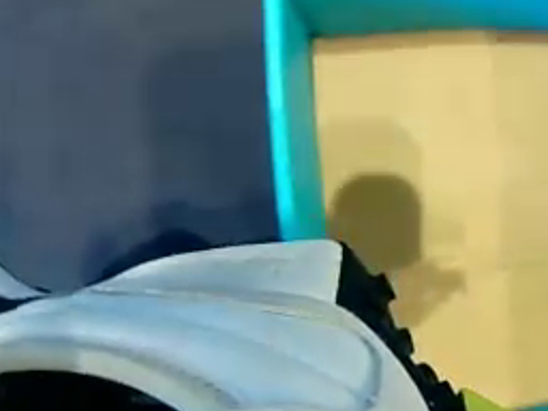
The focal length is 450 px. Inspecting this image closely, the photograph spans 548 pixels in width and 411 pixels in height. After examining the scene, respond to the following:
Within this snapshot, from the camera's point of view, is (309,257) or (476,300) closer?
(309,257)

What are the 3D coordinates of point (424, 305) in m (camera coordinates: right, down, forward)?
(0.125, 0.084, 0.357)

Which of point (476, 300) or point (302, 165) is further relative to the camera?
point (476, 300)

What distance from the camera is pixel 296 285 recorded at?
0.120 meters

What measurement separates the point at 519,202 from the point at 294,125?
0.207 meters

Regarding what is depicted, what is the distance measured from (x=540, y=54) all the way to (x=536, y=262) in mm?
181

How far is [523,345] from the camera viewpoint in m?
0.344

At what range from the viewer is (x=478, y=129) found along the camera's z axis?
330mm

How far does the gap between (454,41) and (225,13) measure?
0.639 ft

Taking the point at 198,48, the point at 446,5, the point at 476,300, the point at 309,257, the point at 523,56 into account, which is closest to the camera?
the point at 309,257

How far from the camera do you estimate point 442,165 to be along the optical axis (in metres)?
0.341

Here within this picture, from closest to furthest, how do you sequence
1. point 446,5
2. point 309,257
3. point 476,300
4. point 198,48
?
point 309,257 → point 446,5 → point 476,300 → point 198,48

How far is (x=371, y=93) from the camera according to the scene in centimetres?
34.4

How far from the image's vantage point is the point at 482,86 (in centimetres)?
32.5

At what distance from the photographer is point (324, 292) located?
11.7cm

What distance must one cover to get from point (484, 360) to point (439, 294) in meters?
0.079

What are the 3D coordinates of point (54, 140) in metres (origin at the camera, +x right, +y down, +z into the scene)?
(-0.227, -0.064, 0.415)

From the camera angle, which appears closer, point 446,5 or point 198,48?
point 446,5

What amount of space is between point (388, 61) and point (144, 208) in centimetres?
24.5

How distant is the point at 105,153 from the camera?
0.404 m

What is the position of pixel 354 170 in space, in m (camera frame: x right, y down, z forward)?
(0.063, -0.028, 0.354)

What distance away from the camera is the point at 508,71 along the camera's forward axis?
1.045ft

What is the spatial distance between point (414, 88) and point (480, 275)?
6.52 inches
